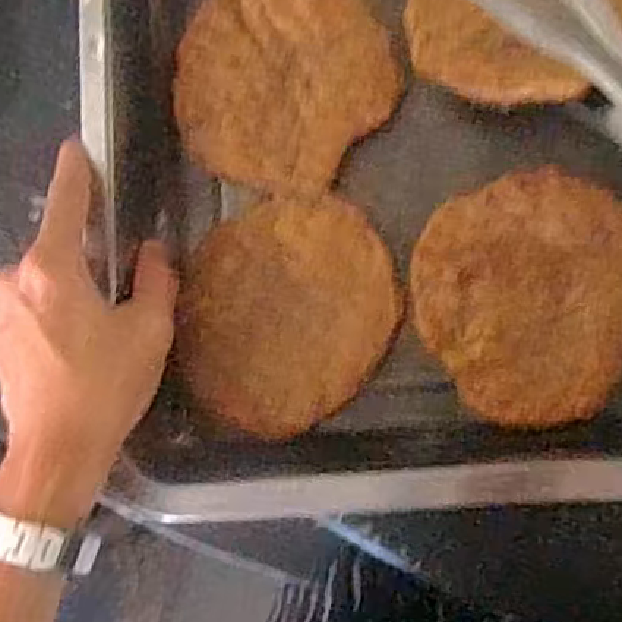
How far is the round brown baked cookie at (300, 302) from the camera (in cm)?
39.7
